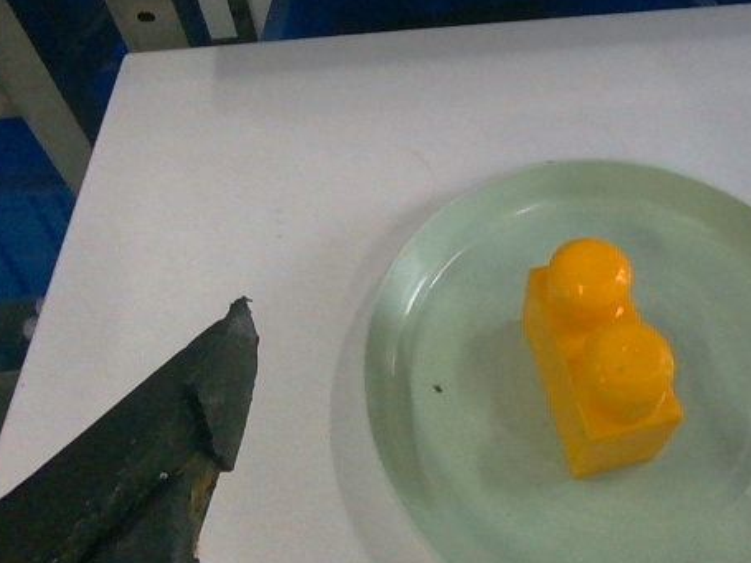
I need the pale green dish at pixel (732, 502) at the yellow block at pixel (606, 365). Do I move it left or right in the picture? left
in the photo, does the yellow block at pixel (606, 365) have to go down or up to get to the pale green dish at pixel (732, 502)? down
